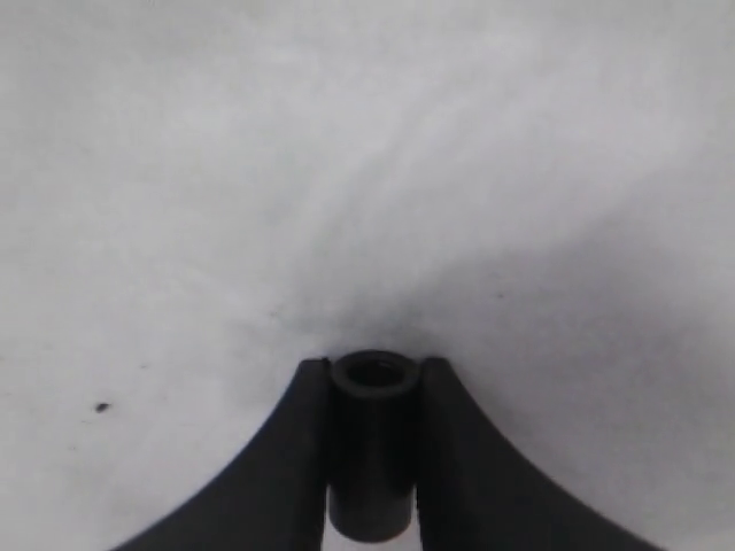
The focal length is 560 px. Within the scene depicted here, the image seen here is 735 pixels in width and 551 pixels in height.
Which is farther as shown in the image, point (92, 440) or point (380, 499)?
point (92, 440)

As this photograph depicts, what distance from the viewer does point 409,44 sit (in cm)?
10.0

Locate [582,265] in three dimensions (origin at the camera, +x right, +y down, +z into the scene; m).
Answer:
(0.042, 0.003, 0.113)

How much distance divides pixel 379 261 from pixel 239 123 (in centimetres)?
3.8

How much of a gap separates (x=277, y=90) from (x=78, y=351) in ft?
0.238

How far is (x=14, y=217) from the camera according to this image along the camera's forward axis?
0.372 feet

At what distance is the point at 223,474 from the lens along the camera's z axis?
0.076 m

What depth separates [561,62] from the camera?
0.328ft

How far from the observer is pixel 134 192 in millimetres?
111

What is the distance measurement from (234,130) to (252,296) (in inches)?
1.36

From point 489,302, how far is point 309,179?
45 mm

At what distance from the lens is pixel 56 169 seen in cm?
11.0

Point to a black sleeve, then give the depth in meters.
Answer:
(373,449), 0.101 meters

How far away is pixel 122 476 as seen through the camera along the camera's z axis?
0.443 feet

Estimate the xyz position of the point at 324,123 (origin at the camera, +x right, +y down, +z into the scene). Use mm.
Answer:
(-9, -24, 105)

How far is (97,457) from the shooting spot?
5.25 inches

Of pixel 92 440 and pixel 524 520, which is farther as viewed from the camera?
pixel 92 440

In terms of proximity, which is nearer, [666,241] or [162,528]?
[162,528]
